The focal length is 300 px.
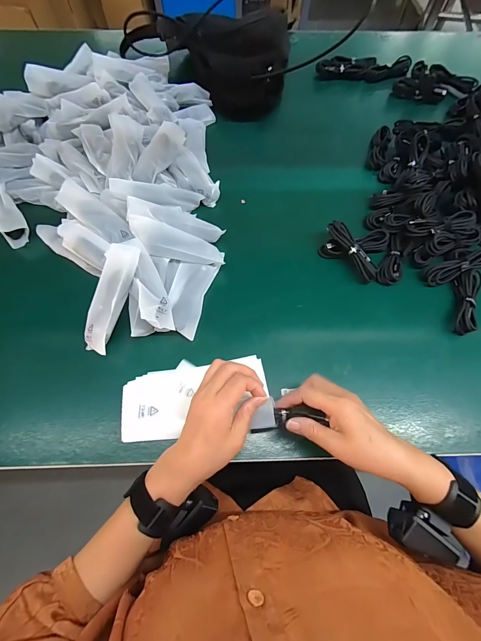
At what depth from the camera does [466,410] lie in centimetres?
41.2

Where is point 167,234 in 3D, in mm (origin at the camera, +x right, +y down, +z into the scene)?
(-114, -133, 462)

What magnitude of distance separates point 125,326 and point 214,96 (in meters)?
0.55

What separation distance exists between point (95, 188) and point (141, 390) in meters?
0.35

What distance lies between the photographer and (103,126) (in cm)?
55.7

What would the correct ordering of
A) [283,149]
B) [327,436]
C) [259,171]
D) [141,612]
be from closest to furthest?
[141,612] → [327,436] → [259,171] → [283,149]

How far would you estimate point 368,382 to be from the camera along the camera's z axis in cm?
42.5

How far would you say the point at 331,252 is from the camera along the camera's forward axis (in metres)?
0.50

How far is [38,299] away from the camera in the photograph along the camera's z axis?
0.87m

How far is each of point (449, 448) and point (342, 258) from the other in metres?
0.31

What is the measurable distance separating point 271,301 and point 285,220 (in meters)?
0.16

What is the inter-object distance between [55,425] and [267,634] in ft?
1.13

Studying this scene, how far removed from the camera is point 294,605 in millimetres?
207

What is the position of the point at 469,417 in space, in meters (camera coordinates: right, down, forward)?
(0.315, 0.133, 0.409)

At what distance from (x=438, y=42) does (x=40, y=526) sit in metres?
3.47

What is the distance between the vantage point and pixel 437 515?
29.9 centimetres

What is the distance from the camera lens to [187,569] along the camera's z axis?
0.24 meters

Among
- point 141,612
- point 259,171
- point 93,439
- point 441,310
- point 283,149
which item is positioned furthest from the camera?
point 283,149

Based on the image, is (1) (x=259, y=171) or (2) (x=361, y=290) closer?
(2) (x=361, y=290)

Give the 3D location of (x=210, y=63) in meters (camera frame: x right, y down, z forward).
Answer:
(-0.064, -0.543, 0.627)

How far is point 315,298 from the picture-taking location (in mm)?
481

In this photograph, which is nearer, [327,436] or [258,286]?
[327,436]

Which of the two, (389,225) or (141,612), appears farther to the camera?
(389,225)
